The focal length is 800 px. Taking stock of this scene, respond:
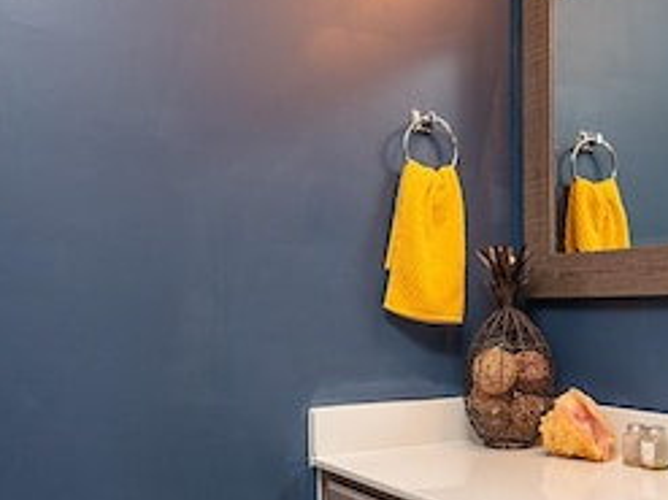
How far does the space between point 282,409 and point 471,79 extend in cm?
95

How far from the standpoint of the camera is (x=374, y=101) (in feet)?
6.28

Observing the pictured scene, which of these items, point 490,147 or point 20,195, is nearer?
point 20,195

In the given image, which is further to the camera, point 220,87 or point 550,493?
point 220,87

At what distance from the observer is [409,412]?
6.13ft

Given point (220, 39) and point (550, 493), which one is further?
point (220, 39)

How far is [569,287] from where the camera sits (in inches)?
72.1

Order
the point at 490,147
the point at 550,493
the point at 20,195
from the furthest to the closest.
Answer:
1. the point at 490,147
2. the point at 20,195
3. the point at 550,493

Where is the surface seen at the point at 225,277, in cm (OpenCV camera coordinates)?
(-22, 6, 172)

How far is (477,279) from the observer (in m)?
2.00

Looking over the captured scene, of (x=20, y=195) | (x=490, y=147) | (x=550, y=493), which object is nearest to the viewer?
(x=550, y=493)

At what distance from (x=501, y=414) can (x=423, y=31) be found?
94 cm

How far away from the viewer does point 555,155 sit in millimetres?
1931

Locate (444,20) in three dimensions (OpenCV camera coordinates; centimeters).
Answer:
(28, -55, 202)

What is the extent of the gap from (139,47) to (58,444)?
2.63 ft

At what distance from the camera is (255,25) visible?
1.81 m

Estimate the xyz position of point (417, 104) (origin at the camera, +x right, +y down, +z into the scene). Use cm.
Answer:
(21, -34, 197)

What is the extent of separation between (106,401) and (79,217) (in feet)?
1.18

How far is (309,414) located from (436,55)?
0.92m

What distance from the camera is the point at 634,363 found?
1.67 metres

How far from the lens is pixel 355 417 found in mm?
1810

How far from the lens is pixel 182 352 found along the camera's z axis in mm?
1670

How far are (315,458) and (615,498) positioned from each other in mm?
703
